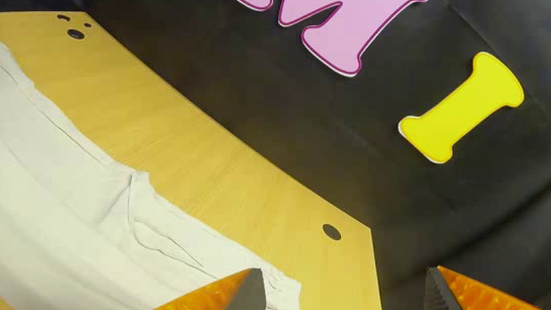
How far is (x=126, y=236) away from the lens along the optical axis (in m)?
0.388

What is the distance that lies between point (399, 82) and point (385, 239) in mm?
522

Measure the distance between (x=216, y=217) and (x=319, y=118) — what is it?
13.68 inches

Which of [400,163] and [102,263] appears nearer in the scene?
[102,263]

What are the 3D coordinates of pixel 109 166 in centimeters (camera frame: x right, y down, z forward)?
(-26.2, 2.4, 46.4)

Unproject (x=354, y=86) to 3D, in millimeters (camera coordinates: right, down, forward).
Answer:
(166, -166, 663)

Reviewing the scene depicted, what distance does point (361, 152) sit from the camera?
753 mm

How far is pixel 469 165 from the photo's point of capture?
2.288 ft

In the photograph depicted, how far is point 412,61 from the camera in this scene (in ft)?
1.960

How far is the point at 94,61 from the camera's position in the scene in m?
0.674

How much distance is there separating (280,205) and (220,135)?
252 mm

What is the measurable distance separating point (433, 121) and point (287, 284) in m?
0.492

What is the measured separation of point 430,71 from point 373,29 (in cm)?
15.7

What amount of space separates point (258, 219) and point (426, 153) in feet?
1.385

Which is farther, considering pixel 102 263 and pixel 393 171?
pixel 393 171

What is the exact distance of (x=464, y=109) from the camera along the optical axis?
2.036ft

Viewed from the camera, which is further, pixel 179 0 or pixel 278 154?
pixel 278 154

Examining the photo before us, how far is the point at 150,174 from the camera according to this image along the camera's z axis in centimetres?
53.6

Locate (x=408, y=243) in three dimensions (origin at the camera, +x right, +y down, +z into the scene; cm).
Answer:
(37.1, 29.9, 85.1)

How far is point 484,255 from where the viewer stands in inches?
29.24

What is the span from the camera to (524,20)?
0.493 metres
